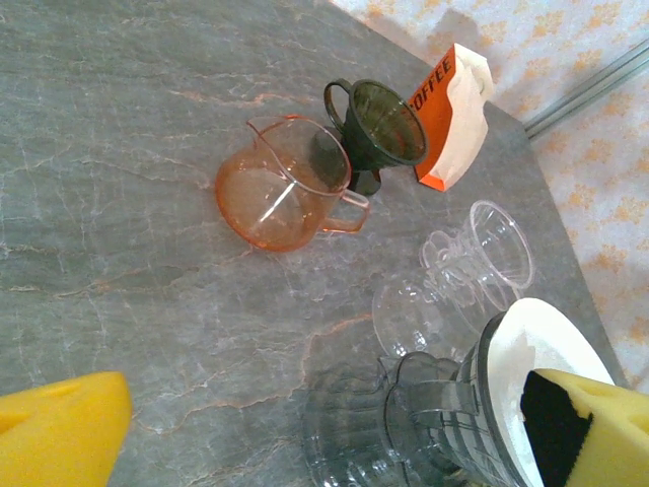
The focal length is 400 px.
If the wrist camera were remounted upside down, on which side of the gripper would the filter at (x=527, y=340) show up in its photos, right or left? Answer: Left.
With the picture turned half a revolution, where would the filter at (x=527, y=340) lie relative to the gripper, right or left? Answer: Left.
